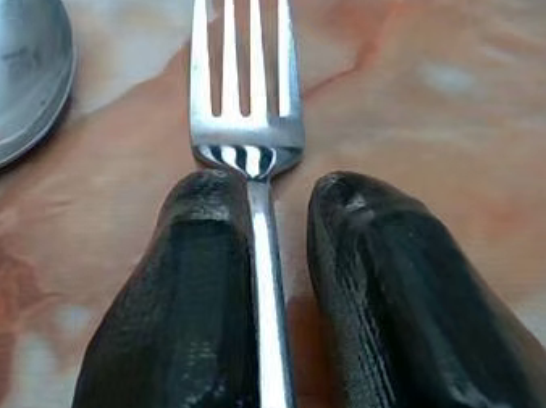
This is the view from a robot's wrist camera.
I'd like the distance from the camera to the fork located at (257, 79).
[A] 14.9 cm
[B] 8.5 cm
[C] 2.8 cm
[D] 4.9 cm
[A]

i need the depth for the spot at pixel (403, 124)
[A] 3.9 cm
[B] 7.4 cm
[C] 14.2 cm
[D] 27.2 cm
[C]

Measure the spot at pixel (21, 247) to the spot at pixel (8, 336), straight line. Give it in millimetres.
18 mm.

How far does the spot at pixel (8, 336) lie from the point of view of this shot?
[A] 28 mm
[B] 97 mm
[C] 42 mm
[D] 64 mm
[B]

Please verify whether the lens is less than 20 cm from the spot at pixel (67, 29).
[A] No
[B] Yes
[B]

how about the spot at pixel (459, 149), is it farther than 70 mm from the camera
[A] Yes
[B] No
[A]

